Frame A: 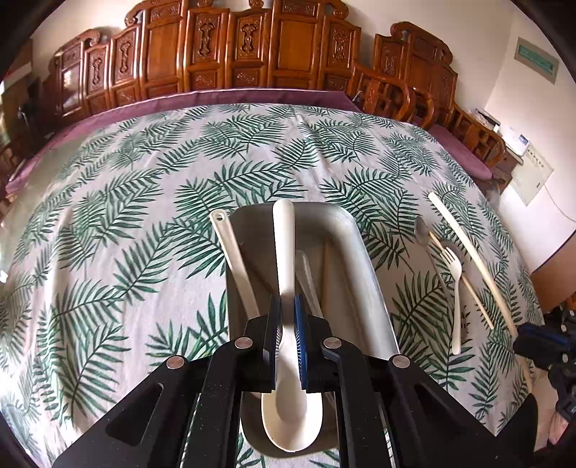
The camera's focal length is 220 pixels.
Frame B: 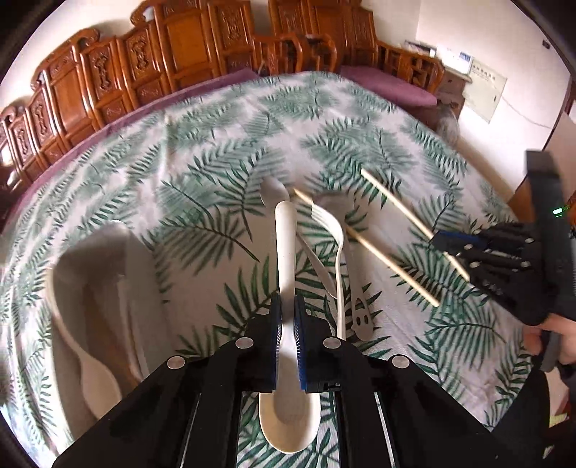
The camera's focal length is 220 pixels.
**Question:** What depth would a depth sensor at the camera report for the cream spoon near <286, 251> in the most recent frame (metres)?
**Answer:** 0.135 m

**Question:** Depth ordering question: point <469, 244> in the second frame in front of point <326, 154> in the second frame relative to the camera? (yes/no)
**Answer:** yes

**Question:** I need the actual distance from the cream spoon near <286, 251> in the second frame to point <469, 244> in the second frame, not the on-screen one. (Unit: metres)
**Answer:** 0.173 m

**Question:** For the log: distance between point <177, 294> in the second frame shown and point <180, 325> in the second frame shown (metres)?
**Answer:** 0.029 m

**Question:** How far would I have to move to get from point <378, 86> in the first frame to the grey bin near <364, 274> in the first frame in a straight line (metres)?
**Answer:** 0.962 m

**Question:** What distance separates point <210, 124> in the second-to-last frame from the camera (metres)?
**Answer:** 0.405 m

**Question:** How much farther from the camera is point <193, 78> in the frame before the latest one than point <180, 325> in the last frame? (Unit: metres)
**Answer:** 0.669 m

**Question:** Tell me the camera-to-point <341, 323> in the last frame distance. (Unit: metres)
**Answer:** 0.159 m

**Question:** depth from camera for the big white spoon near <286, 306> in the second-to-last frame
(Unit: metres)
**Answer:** 0.123 m

